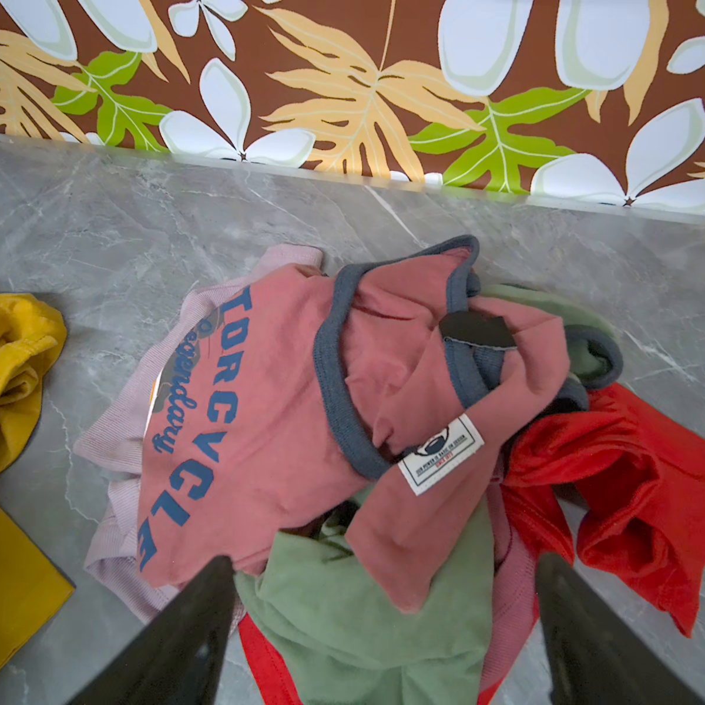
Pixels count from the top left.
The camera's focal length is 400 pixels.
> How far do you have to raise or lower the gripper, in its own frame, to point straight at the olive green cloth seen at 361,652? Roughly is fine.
The TCP, moving up or down in the end effector's frame to center on the olive green cloth seen at 361,652, needs to go 126 mm down.
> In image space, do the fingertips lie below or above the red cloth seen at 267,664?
In the photo, the fingertips are above the red cloth seen at 267,664.
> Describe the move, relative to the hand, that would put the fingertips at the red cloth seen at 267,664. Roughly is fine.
73 mm left, 200 mm down and 83 mm forward, relative to the hand.
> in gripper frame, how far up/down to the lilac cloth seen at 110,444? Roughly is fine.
For the arm to point straight at the lilac cloth seen at 110,444, its up/down shift in gripper coordinates is 127 mm down.
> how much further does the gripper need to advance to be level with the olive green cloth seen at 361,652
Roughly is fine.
51 mm more.
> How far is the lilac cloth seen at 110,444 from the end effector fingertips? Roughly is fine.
The lilac cloth seen at 110,444 is 329 mm away.
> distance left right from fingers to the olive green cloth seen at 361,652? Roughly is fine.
9 mm left, approximately.
